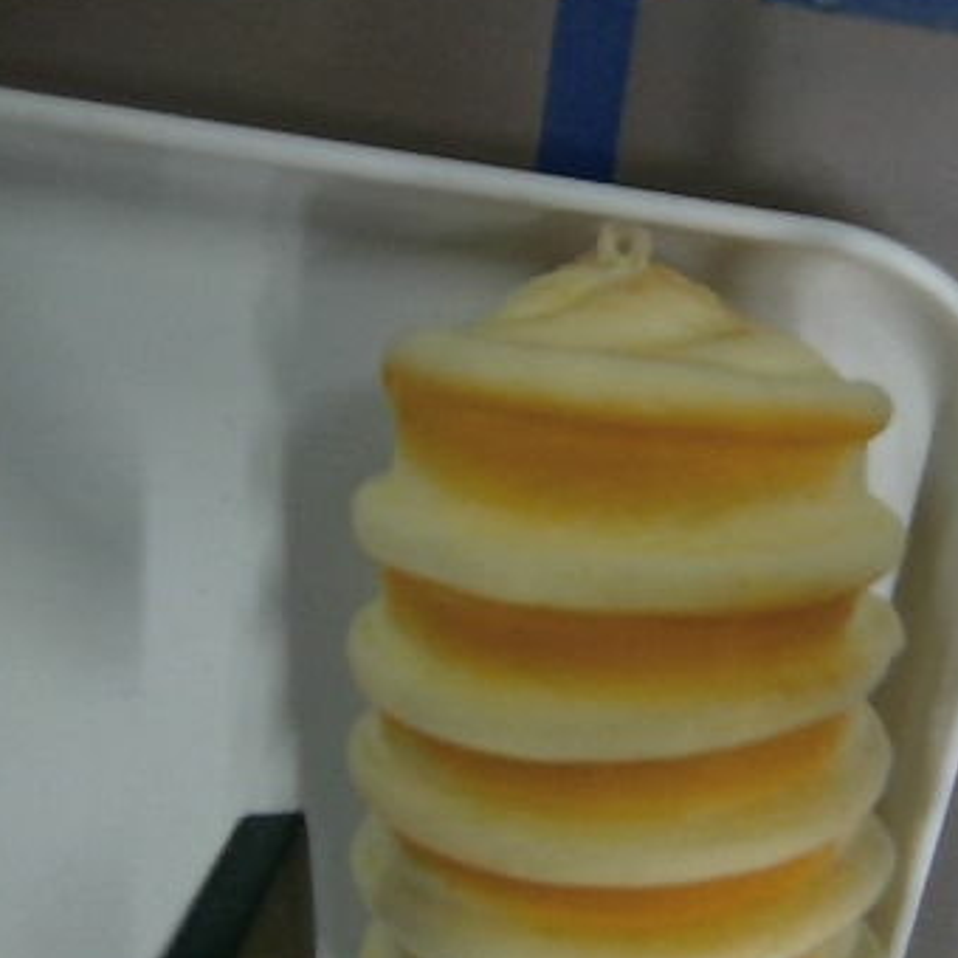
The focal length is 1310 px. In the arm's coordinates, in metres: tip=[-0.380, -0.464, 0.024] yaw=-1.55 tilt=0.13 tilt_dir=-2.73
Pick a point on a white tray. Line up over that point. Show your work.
White tray: pixel (43, 421)
Where the gripper would land: (699, 835)
Offset right in the image ≈ -0.082 m
Offset up in the image ≈ 0.049 m
Image right, in the arm's axes = (cos(yaw), sin(yaw)) = (cos(-1.55), sin(-1.55)) = (0.021, -1.000)
Image up, in the arm's axes = (-sin(yaw), cos(yaw)) = (1.000, 0.021)
Move = offset right * image right + offset up * image up = -0.082 * (0.021, -1.000) + 0.049 * (1.000, 0.021) = (0.047, 0.083) m
Target = tip + move = (-0.380, -0.464) + (0.047, 0.083) = (-0.333, -0.381) m
Length of the move = sqrt(0.047^2 + 0.083^2) = 0.095 m
Lined up already (within 0.02 m)? 0.095 >= 0.02, so no
